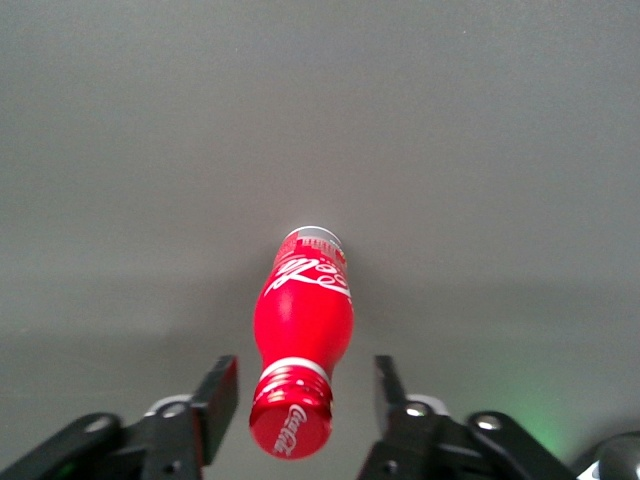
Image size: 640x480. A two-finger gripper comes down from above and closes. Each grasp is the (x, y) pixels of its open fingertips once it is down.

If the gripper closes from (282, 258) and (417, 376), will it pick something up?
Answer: No

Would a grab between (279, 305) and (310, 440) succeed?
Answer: Yes

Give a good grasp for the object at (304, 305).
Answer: [[222, 396], [360, 337]]

